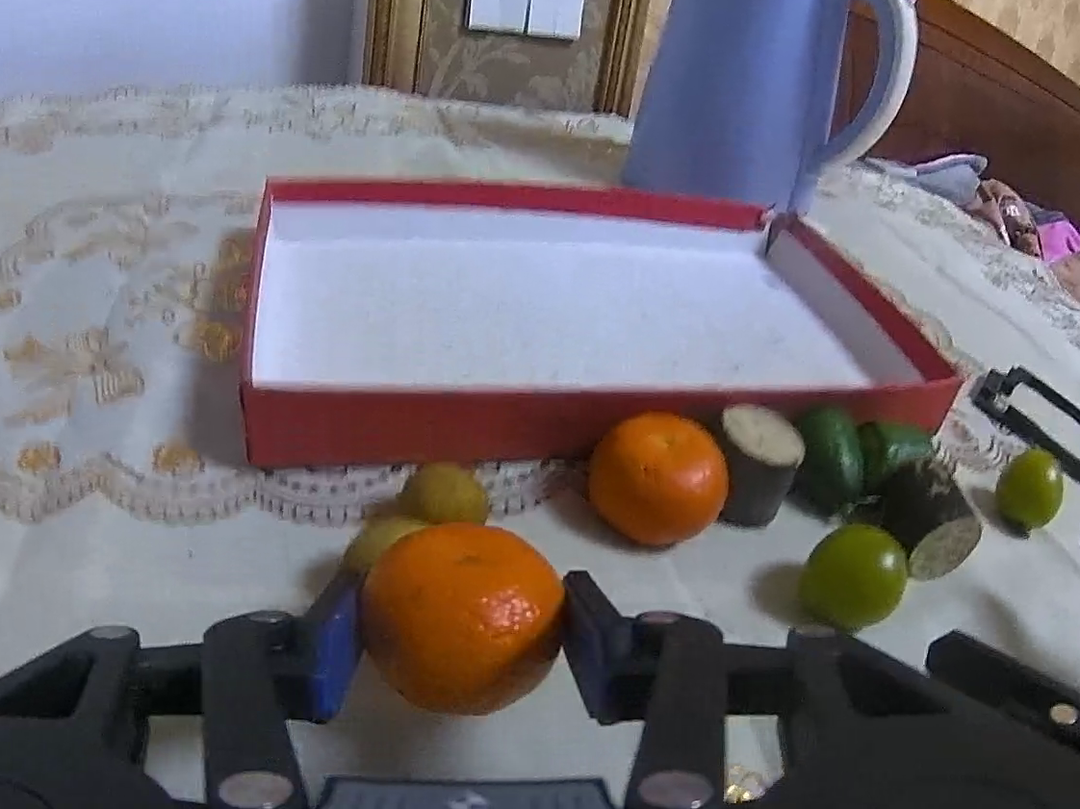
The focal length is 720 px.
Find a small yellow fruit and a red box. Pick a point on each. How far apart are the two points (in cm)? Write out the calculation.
Small yellow fruit: at (442, 491), depth ≈ 21.2 cm
Red box: at (421, 321), depth ≈ 32.0 cm
Offset in the image plane ≈ 6.4 cm
Depth offset = 32.0 − 21.2 = 10.8 cm
Straight-line distance = √(offset in the image plane² + depth offset²) = √(6.4² + 10.8²) = 12.6 cm
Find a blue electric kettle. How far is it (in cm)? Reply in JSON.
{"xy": [736, 104], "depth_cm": 44.9}
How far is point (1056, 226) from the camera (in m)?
1.194
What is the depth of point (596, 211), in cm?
40.5
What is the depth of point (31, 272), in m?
0.324
